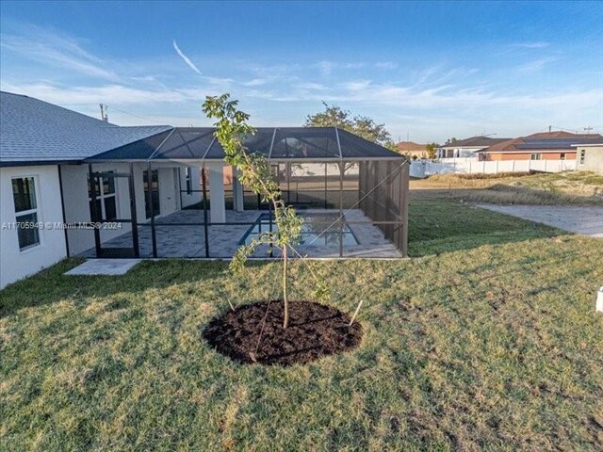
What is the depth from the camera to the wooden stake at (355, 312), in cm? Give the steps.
Edge pixels: (362, 299), (349, 326)
True span across the line of sight ~ 39.1 cm
Span in the image = sqrt((362 - 349)**2 + (326 - 299)**2) = 30 px
Focal length ~ 370 px
Distance from the camera = focal length * true span / span in the image = 370 * 39.1 / 30 = 482.2 cm
